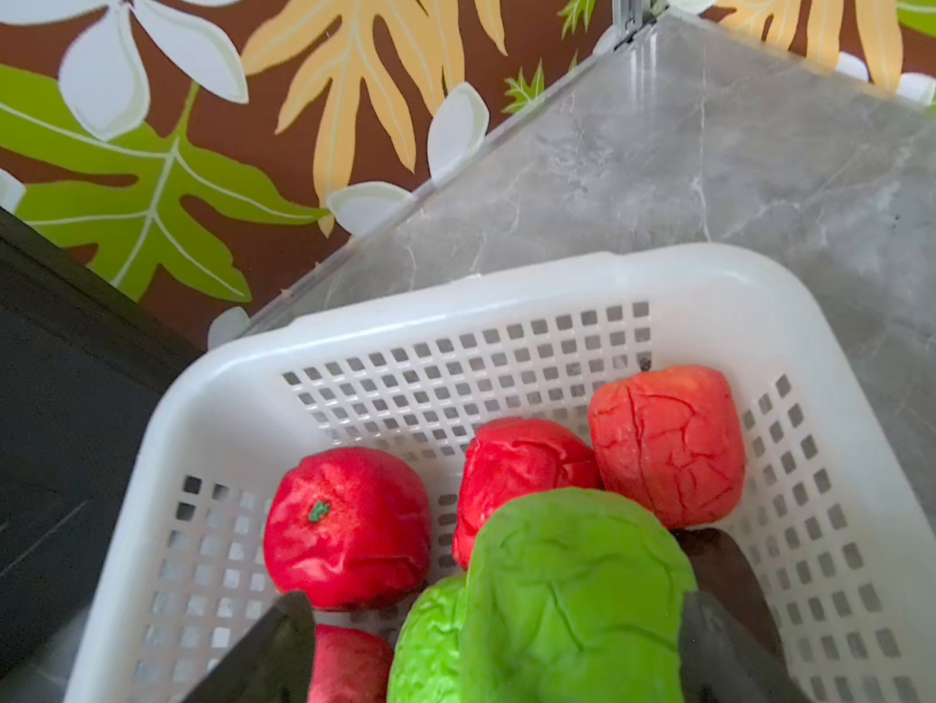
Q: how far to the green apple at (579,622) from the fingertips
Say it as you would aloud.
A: Three centimetres.
